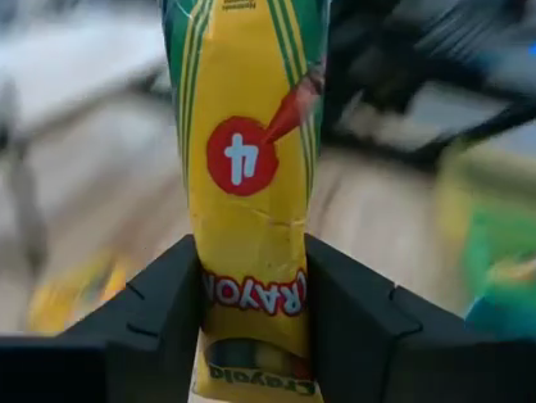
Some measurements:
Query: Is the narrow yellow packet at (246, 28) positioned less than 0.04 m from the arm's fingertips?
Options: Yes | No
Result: No
